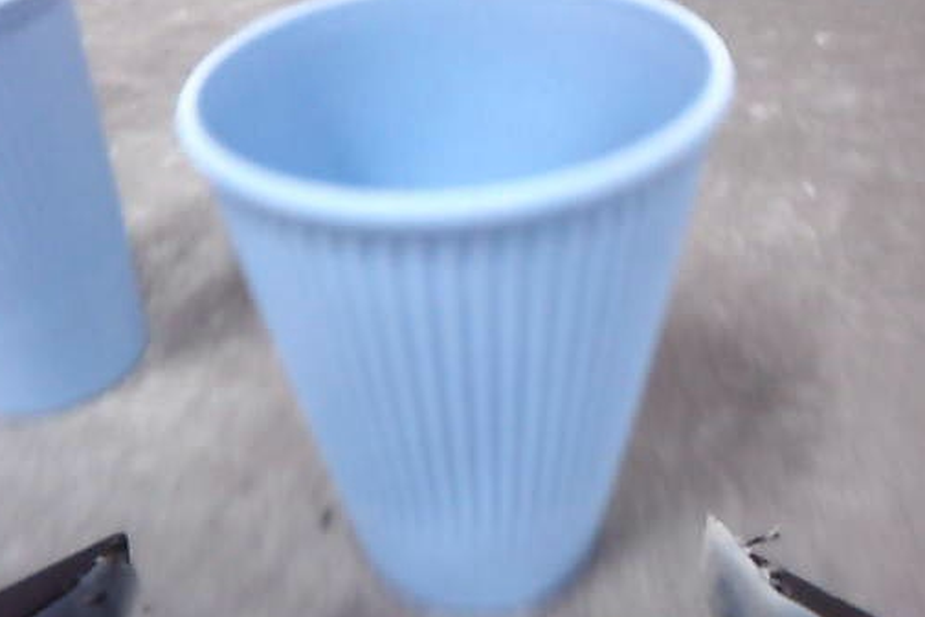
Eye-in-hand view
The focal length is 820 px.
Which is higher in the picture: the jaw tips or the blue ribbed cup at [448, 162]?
the blue ribbed cup at [448, 162]
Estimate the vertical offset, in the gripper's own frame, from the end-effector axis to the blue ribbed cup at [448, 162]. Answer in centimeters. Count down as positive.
-5.6
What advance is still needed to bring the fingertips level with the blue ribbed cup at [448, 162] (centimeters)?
6.5
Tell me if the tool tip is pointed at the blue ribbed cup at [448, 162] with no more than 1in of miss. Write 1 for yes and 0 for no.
0
